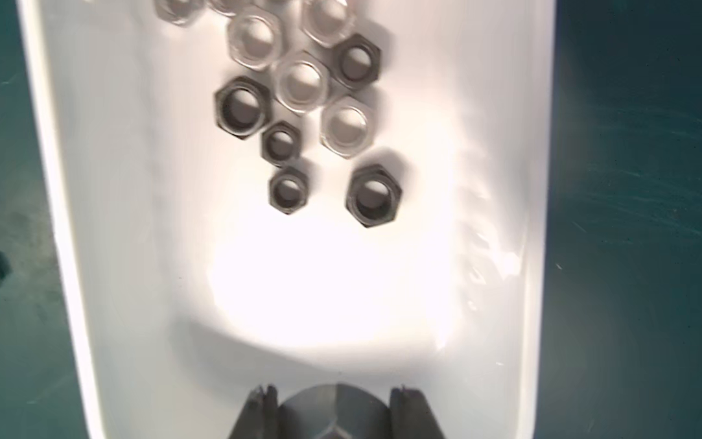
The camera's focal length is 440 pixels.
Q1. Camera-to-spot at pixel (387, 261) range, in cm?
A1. Approx. 21.9 cm.

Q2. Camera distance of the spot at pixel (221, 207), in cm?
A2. Approx. 20.6 cm.

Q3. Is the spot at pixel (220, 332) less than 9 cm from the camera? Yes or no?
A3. No.

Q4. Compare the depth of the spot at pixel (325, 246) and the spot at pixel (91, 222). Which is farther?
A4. The spot at pixel (325, 246).

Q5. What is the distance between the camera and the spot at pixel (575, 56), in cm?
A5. Approx. 19.9 cm.

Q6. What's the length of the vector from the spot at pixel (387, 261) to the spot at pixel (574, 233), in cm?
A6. Approx. 9.0 cm.

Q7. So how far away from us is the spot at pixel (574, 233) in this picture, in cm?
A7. Approx. 22.0 cm.

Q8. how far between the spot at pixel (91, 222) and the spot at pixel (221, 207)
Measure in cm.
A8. Approx. 6.4 cm.

